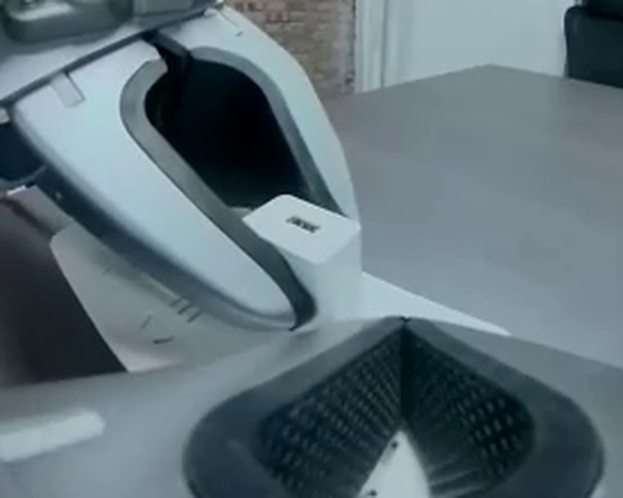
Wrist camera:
Find the distance between the spot at pixel (127, 71) and the camera. Answer in meters. Tell me briefly. Answer: I'd say 0.095 m.
Depth to the spot at pixel (399, 37), please. Answer in meters. Tell me briefly. Answer: Somewhere near 1.474 m.
What distance is the charger at (309, 243) from the camera at, in meters? Tell me briefly. Answer: Approximately 0.104 m.
